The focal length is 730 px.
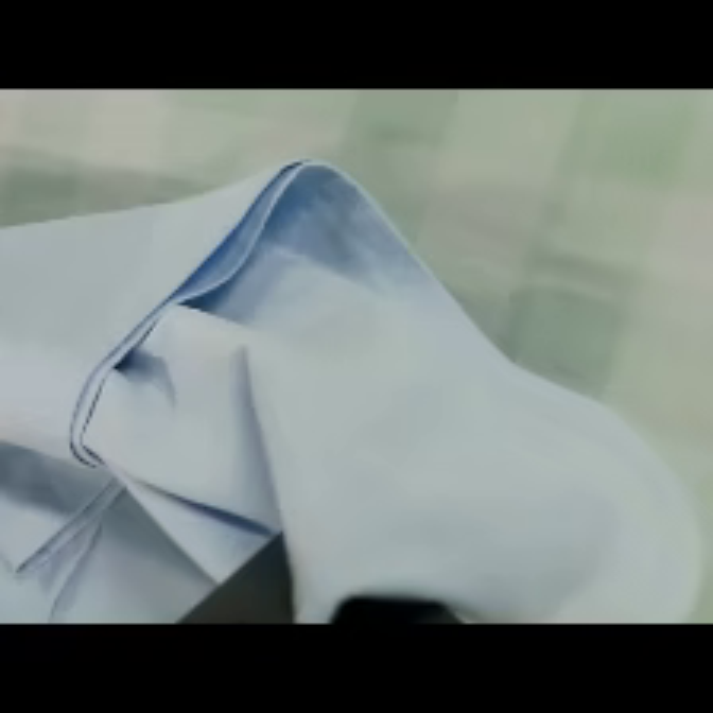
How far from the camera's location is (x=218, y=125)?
0.980 ft

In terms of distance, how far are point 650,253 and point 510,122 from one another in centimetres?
6.6

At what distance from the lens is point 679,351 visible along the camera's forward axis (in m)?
0.24

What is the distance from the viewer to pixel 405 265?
0.879 ft

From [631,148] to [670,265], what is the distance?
0.04 m

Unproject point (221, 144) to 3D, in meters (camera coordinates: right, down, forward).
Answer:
(-0.036, -0.103, 0.299)

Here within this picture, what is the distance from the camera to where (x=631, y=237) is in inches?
9.55

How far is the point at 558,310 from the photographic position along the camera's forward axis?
0.826 ft

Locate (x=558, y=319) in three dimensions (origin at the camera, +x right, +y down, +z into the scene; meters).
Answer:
(0.086, -0.027, 0.252)

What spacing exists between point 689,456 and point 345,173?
15.6 cm

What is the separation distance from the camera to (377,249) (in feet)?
0.89

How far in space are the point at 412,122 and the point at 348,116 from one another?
0.03 m

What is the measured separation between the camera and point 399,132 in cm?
27.1

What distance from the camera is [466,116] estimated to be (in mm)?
262

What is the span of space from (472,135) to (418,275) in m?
0.05

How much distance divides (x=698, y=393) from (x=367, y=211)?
5.09 inches

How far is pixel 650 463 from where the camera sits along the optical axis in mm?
243

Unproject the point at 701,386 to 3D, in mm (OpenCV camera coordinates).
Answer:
(126, -3, 236)
